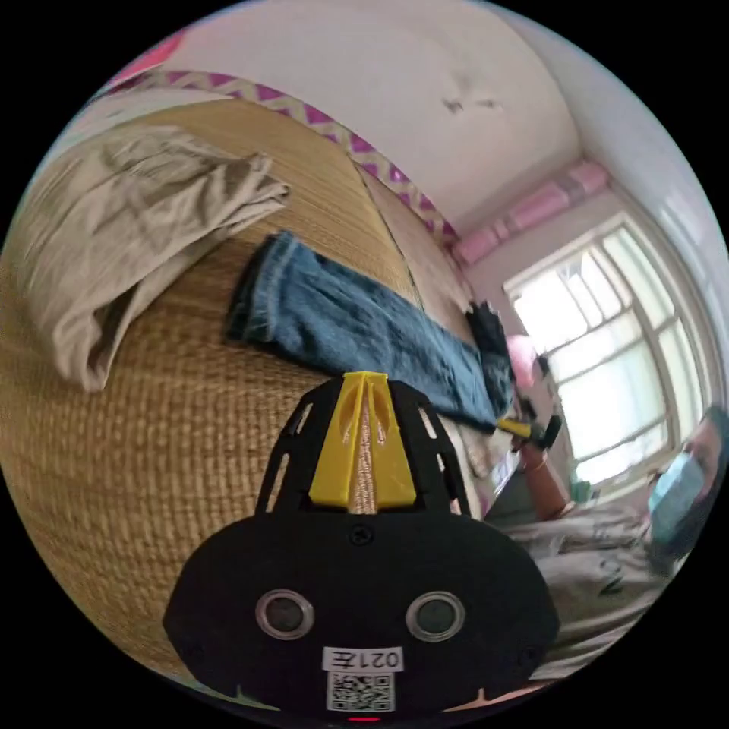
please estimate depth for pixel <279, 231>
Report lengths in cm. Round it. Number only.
27
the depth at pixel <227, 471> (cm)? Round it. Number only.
13
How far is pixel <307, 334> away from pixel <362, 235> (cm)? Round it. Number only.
39
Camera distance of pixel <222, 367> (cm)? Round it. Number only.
16
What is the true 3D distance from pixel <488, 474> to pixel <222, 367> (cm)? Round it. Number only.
65
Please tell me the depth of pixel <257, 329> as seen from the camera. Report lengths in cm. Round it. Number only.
18
